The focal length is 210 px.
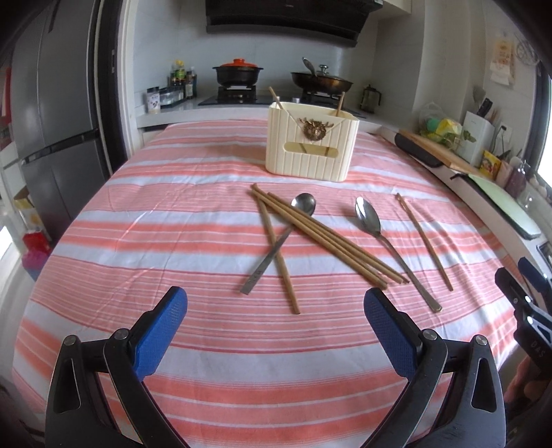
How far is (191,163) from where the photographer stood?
40.4cm

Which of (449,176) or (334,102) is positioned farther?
(334,102)

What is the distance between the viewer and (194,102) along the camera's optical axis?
0.838 meters

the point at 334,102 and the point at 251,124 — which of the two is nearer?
the point at 251,124

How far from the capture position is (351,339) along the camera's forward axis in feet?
0.534

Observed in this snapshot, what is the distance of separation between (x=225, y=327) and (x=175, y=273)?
82 mm

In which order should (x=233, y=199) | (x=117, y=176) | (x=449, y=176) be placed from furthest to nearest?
(x=449, y=176) → (x=117, y=176) → (x=233, y=199)

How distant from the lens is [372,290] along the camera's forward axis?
0.331 feet

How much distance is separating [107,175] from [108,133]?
7.76 inches

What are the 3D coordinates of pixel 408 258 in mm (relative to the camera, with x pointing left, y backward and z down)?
(-184, -248, 41)

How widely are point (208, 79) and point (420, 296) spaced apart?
4.643ft

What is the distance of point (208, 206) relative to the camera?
0.986 ft

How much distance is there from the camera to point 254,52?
0.955 m

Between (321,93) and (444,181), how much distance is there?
74.0cm

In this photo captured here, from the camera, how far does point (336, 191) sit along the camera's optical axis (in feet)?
1.192

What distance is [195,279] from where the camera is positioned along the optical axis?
0.663 ft

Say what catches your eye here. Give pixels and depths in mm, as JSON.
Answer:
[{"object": "cream ribbed utensil holder", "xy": [312, 144], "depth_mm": 349}, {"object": "striped pink-and-white tabletop", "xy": [144, 241], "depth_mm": 234}, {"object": "small spoon", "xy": [303, 205], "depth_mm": 296}]

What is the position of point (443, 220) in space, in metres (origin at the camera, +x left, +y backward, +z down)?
(-0.341, -0.331, -0.016)
